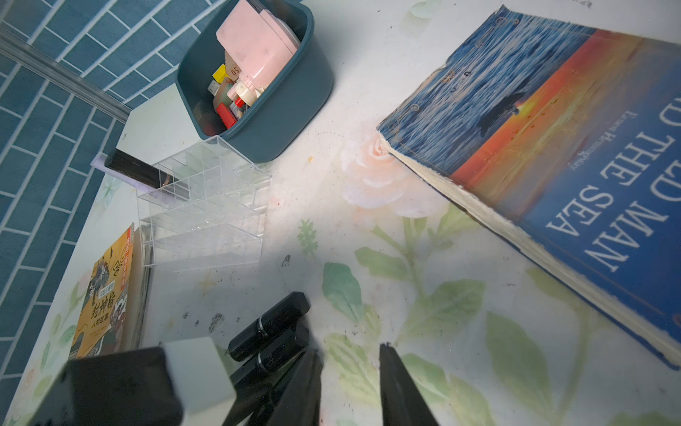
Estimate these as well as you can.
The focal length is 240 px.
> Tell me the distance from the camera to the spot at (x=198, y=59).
367 mm
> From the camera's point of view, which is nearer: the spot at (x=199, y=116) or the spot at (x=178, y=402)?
the spot at (x=178, y=402)
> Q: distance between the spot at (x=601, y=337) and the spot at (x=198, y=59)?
520 mm
